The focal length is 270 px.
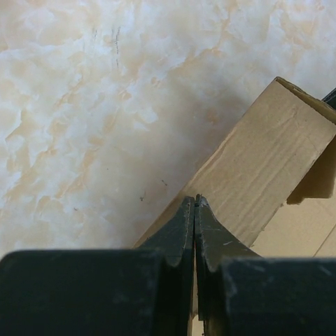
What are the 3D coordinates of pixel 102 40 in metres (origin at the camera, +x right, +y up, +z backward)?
(-0.056, 0.109, -0.237)

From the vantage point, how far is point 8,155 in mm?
226

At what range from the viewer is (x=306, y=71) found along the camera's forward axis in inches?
10.25

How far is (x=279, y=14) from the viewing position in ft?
0.848

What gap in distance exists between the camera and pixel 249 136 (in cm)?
15.6

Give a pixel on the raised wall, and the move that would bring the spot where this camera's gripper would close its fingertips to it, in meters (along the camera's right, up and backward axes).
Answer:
(267, 157), offset (0.042, 0.025, -0.004)

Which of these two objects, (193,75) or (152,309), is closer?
(152,309)

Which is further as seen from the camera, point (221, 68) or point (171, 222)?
point (221, 68)

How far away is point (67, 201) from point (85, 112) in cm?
7.5

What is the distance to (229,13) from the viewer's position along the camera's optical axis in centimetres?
25.2

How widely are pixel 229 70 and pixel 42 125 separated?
16.9 cm

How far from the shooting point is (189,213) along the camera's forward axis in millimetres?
115

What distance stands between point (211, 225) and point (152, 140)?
151 millimetres

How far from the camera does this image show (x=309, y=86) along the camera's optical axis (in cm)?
26.0

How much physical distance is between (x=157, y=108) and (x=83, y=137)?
6.7 centimetres

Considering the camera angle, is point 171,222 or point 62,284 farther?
point 171,222

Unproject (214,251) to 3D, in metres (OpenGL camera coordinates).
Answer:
(0.013, -0.023, -0.076)

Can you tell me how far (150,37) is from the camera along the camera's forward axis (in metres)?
0.242
